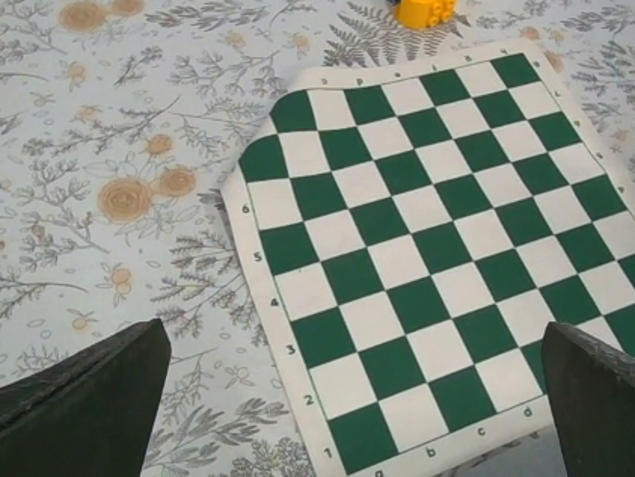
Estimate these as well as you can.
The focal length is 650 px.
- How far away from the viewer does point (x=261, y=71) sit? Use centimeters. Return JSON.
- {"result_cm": 57.4}
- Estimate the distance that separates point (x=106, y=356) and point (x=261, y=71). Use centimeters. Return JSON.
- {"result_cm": 48.4}
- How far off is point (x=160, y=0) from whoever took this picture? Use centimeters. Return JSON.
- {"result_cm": 61.2}
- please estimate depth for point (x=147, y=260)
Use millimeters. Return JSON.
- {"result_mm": 476}
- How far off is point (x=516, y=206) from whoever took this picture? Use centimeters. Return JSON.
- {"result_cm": 51.6}
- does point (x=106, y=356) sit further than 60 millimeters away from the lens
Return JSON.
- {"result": true}
